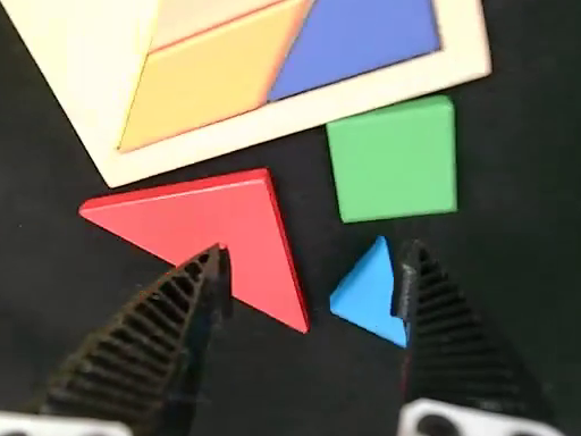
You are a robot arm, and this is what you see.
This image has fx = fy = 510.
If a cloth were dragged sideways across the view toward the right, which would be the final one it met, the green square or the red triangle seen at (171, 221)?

The green square

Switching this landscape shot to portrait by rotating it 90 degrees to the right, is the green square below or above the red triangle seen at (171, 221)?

Below

